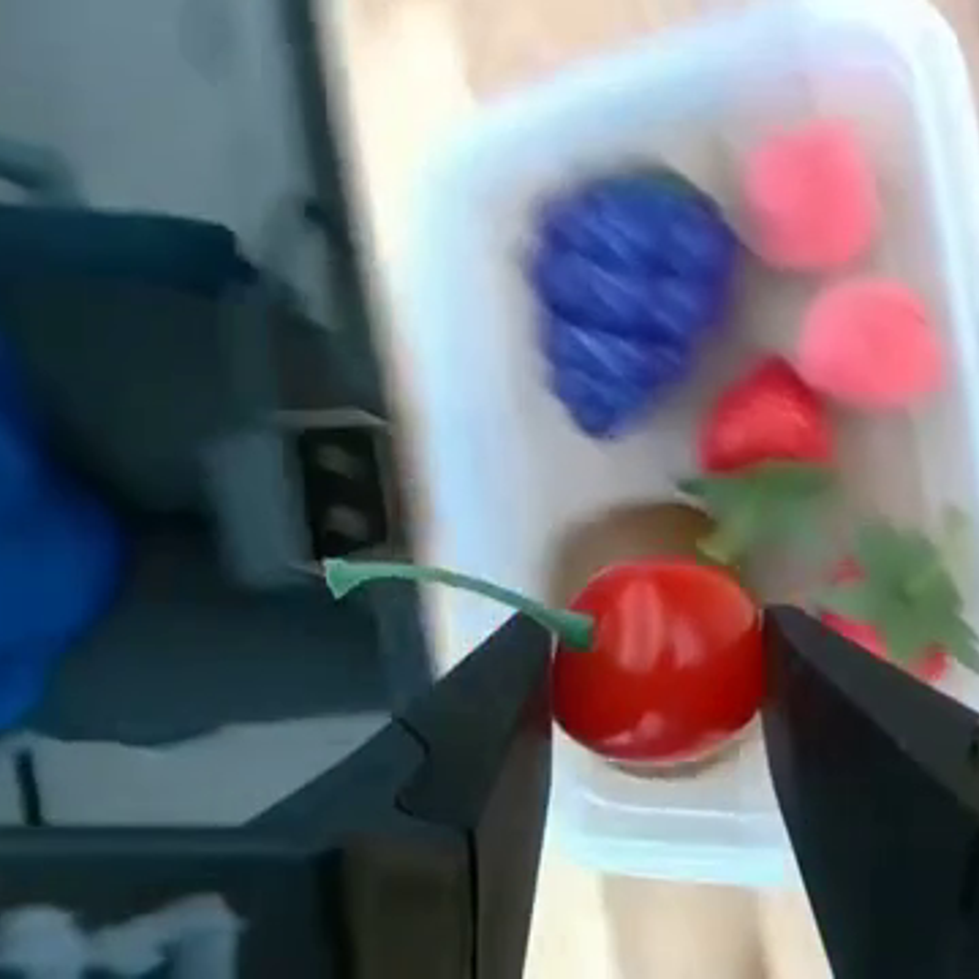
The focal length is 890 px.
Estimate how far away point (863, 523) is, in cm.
21.6
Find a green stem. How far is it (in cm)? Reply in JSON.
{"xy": [569, 624], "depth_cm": 10.3}
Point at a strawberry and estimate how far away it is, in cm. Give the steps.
Location: (768, 425)
Edges: (708, 417), (822, 410)
Size in pixels = √((822 − 708)² + (417 − 410)²) = 114 px
Real size ≈ 2.5 cm
Depth = focal length × real size / size in pixels = 890 × 2.5 / 114 = 19.5 cm
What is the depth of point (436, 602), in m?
0.28
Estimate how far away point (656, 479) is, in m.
0.24
